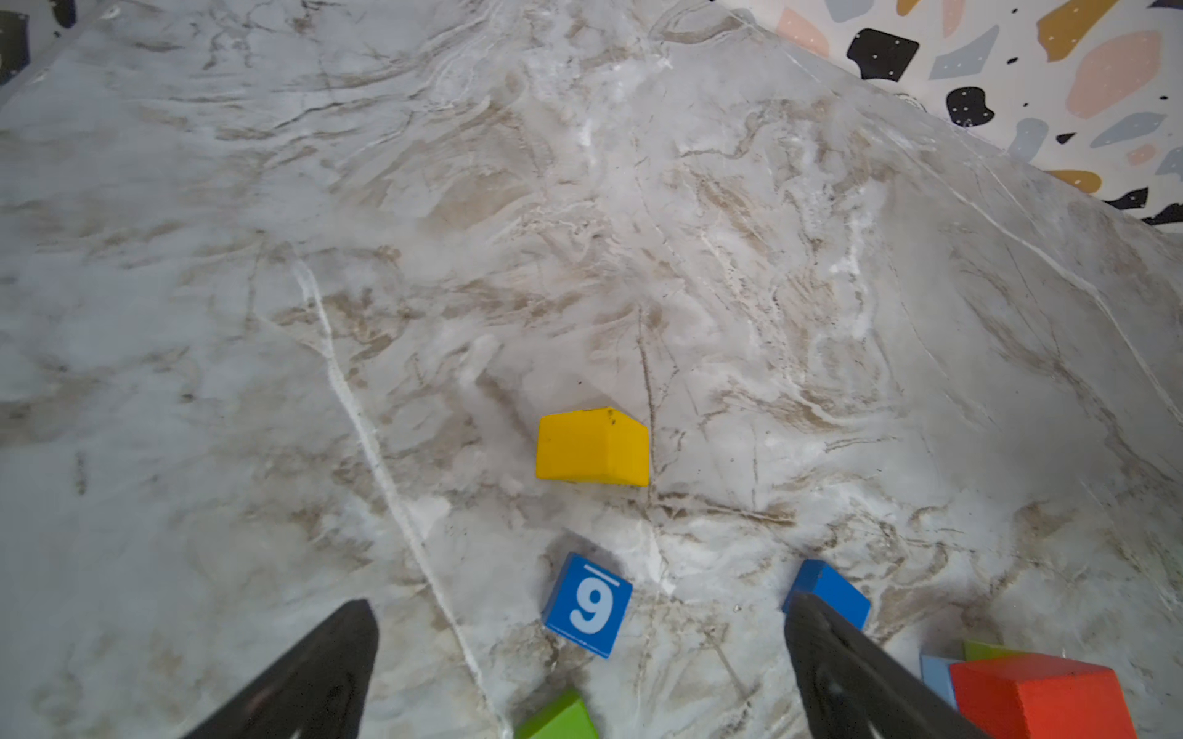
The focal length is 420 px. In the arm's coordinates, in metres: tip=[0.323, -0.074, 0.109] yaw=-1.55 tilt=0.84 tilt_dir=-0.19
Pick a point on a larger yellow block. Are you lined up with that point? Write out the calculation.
Larger yellow block: pixel (593, 444)
Spot straight below the gripper: (529, 591)
Offset right in the picture ≈ 0.023 m
Offset up in the picture ≈ 0.058 m
Picture right, in the arm's axes = (cos(yaw), sin(yaw)) = (cos(-1.55), sin(-1.55)) = (0.021, -1.000)
Picture up, in the arm's axes = (-sin(yaw), cos(yaw)) = (1.000, 0.021)
Move = offset right × picture right + offset up × picture up = 0.023 × (0.021, -1.000) + 0.058 × (1.000, 0.021) = (0.058, -0.022) m
New position = tip + move = (0.323, -0.074) + (0.058, -0.022) = (0.381, -0.096) m
Length of the move = √(0.058² + (-0.022)²) = 0.062 m
Lined up (within 0.02 m)? 0.062 ≥ 0.02, so no
